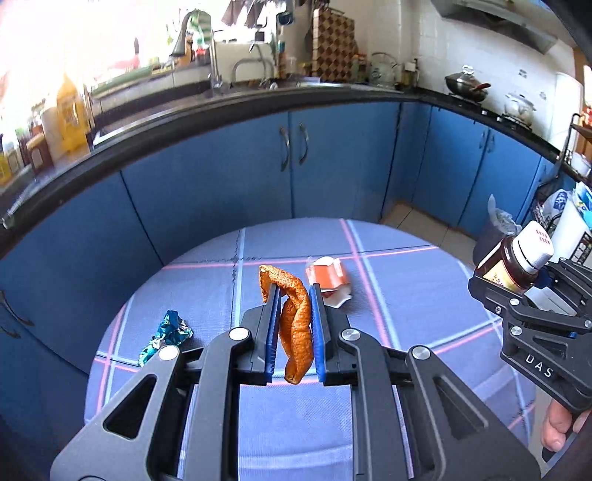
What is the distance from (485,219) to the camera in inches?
41.93

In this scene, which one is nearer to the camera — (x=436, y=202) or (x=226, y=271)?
(x=226, y=271)

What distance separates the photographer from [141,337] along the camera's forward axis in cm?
21.2

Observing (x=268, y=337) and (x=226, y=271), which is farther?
(x=226, y=271)

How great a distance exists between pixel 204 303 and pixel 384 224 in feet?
4.188

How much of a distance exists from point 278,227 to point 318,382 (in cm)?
23.8

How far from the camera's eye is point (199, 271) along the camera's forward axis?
0.966 feet

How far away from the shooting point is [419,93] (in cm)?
132.0

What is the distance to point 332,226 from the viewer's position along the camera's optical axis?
362mm

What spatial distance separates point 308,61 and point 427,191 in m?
1.080

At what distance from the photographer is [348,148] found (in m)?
0.707

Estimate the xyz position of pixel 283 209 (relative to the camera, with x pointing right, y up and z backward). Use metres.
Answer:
(-0.030, 0.077, -0.610)

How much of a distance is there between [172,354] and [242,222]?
1.538 ft

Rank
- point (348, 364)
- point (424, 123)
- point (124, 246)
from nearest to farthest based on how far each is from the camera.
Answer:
point (348, 364) → point (124, 246) → point (424, 123)

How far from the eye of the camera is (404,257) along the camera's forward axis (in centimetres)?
30.8

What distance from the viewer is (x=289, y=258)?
0.311 metres

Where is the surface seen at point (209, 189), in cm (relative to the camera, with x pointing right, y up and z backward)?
(-16.5, 9.4, -41.1)

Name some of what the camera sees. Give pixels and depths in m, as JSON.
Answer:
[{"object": "round blue table", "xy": [388, 296], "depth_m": 0.260}, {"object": "orange peel", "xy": [294, 333], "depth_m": 0.096}, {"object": "crumpled teal foil wrapper", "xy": [166, 335], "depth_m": 0.195}, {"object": "torn red-orange packet", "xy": [327, 279], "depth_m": 0.248}]
